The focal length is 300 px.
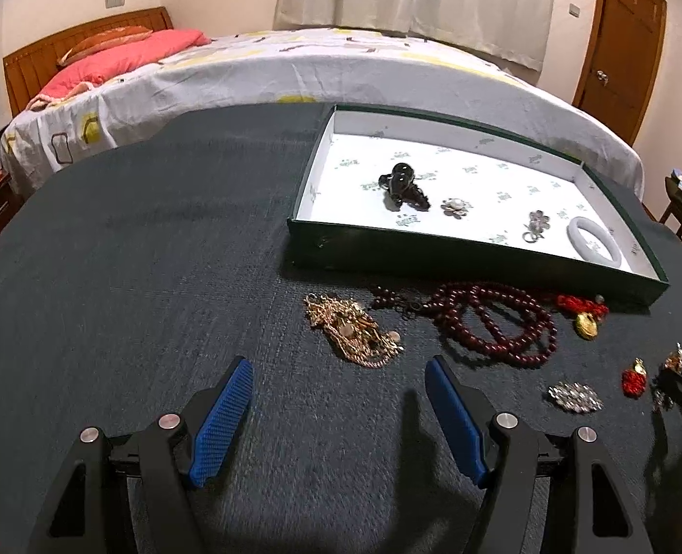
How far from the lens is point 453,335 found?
0.486 ft

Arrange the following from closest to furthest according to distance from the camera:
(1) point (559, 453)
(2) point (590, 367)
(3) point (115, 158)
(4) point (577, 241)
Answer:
1. (1) point (559, 453)
2. (2) point (590, 367)
3. (4) point (577, 241)
4. (3) point (115, 158)

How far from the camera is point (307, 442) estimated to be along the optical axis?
0.112 m

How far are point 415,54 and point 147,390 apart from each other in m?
0.741

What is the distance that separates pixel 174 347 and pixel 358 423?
3.93 inches

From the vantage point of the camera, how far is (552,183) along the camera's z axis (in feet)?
0.931

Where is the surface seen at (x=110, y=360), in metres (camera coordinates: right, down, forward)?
(-0.128, 0.045, 0.125)

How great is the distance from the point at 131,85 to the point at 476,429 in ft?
2.614

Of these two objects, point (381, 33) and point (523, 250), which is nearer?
point (523, 250)

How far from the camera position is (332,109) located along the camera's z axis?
27.7 centimetres

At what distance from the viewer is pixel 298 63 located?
43.8 centimetres

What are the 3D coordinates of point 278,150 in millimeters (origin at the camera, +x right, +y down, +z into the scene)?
(-61, -125, 273)

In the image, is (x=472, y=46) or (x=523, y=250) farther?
(x=472, y=46)

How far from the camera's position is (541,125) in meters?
0.429

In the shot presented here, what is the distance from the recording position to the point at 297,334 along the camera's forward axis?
0.146 m

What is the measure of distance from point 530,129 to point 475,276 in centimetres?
48.9

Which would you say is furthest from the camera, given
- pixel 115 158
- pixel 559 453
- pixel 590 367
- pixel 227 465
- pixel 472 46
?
pixel 472 46

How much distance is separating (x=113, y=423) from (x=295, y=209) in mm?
153

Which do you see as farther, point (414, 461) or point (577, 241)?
point (577, 241)

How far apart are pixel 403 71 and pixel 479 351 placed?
49.2cm

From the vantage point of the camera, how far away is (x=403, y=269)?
16.4cm

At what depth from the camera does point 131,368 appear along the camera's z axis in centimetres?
12.5

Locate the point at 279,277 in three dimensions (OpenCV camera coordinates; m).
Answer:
(-0.035, 0.000, 0.169)
